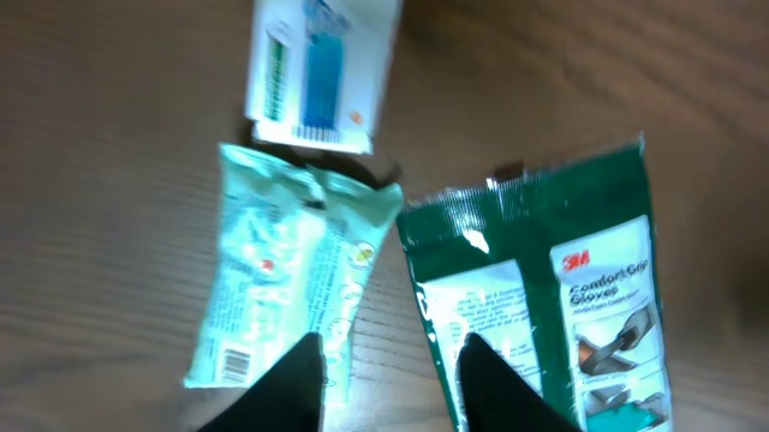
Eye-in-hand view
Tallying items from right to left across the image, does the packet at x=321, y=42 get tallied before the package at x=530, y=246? No
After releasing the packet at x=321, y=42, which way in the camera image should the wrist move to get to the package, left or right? Right
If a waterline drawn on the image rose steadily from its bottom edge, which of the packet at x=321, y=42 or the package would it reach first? The package
